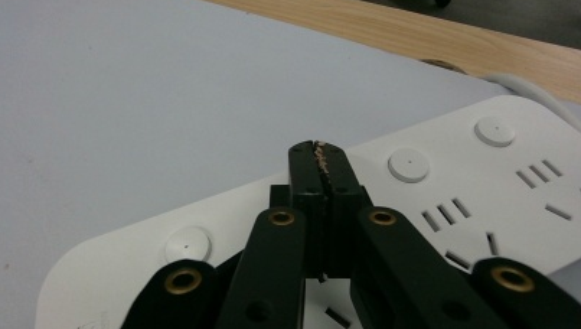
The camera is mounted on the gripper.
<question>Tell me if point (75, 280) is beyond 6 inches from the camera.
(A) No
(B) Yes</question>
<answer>(A) No</answer>
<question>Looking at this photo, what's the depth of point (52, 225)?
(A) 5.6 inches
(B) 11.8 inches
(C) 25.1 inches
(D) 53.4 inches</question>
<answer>(A) 5.6 inches</answer>
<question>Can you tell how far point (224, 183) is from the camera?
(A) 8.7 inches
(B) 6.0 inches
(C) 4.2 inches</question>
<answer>(B) 6.0 inches</answer>
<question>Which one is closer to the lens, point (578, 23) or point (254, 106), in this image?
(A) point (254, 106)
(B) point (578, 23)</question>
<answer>(A) point (254, 106)</answer>
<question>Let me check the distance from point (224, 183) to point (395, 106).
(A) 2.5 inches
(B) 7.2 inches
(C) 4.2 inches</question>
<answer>(C) 4.2 inches</answer>
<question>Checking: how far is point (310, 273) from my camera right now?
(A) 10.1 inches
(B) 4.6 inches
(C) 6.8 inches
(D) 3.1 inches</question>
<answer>(D) 3.1 inches</answer>
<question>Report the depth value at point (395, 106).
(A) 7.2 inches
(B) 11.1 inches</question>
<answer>(A) 7.2 inches</answer>
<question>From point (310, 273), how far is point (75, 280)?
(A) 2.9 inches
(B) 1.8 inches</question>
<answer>(A) 2.9 inches</answer>
